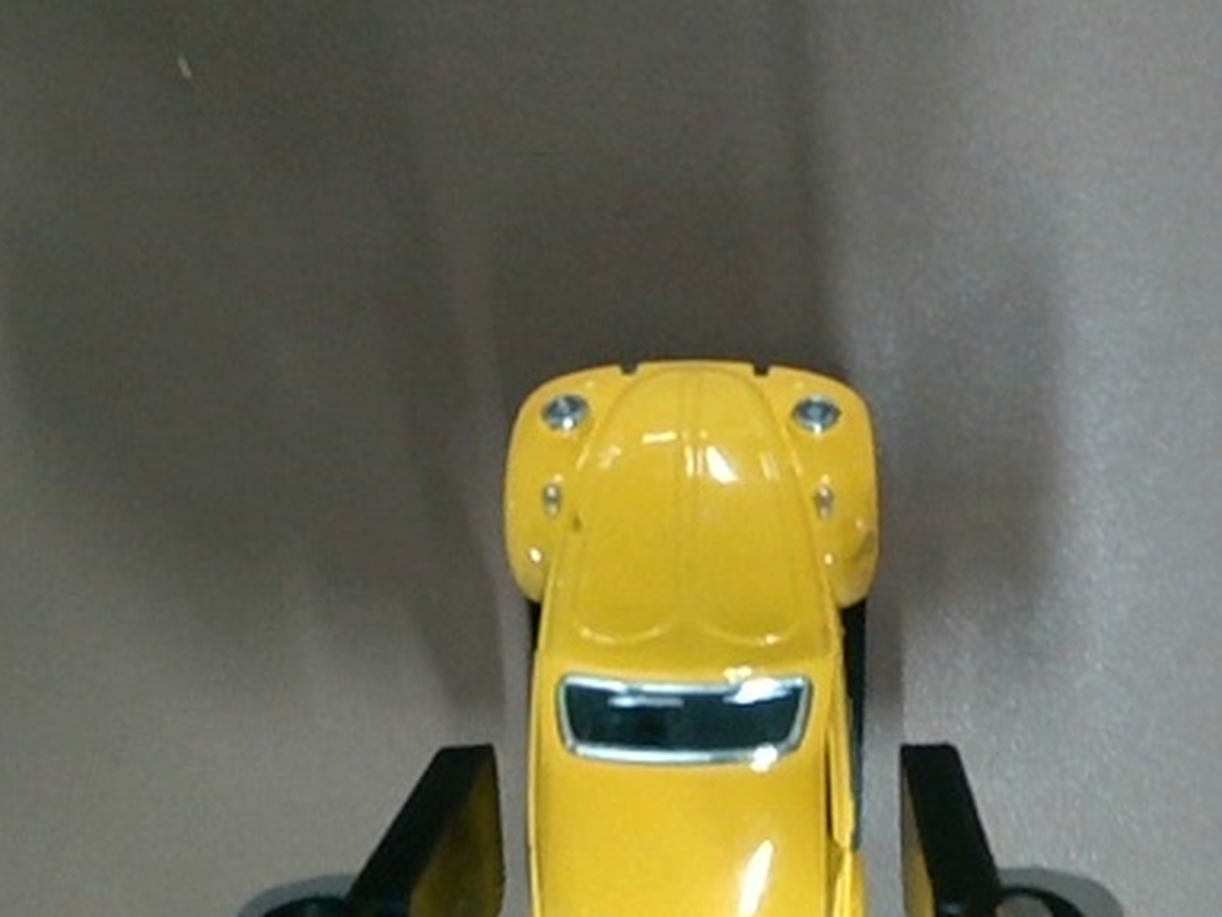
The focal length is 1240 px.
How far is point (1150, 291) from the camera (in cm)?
17.1
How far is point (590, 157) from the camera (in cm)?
16.7
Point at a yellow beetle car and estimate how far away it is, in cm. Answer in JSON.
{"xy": [692, 501], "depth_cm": 13.2}
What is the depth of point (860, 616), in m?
0.17
